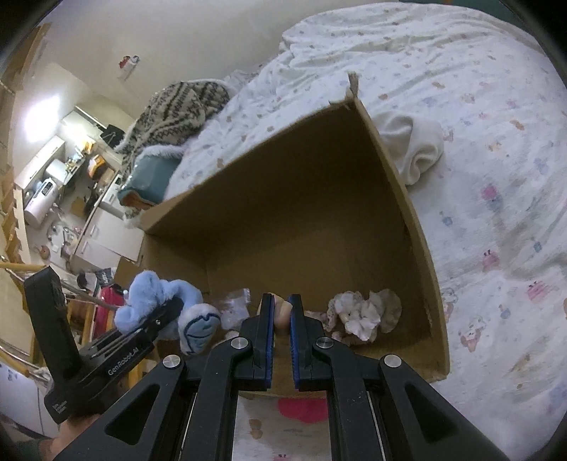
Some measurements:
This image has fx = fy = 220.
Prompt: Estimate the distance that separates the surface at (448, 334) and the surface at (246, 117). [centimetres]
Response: About 77.9 cm

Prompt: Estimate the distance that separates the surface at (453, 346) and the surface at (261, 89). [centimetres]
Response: About 94.9 cm

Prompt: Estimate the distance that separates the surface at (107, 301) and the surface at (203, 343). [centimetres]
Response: About 200.5 cm

